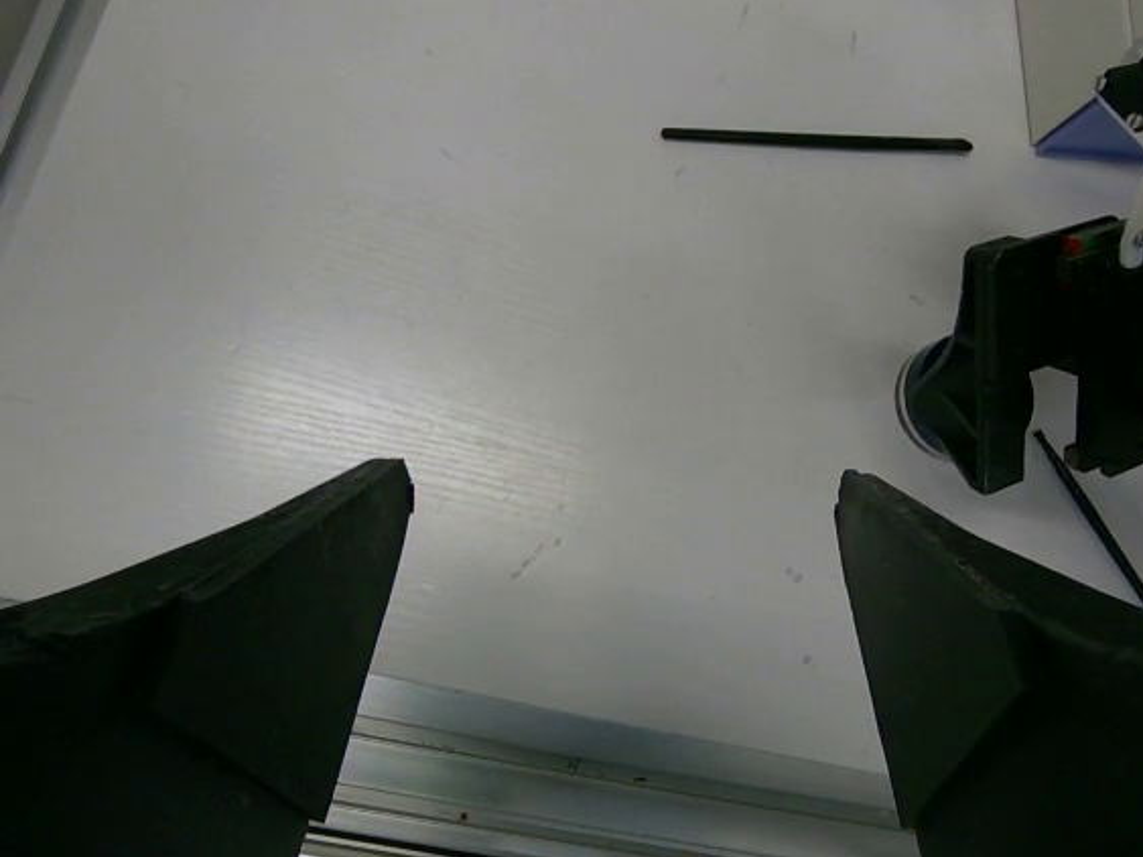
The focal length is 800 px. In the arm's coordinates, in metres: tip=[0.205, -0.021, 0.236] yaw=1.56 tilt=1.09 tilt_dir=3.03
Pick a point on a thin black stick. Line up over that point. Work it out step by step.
Thin black stick: at (1089, 510)
Going straight down, the gripper lands at: (547, 527)
Offset right in the picture ~ 0.283 m
Offset up in the picture ~ 0.011 m
Picture right, in the arm's axes = (cos(yaw), sin(yaw)) = (cos(1.56), sin(1.56)) = (0.011, 1.000)
Picture up, in the arm's axes = (-sin(yaw), cos(yaw)) = (-1.000, 0.011)
Move = offset right * picture right + offset up * picture up = 0.283 * (0.011, 1.000) + 0.011 * (-1.000, 0.011) = (-0.008, 0.283) m
Target = tip + move = (0.205, -0.021) + (-0.008, 0.283) = (0.197, 0.262) m
Distance to move = sqrt((-0.008)**2 + 0.283**2) = 0.283 m
Lined up to begin with (within 0.02 m)? 0.283 >= 0.02, so no
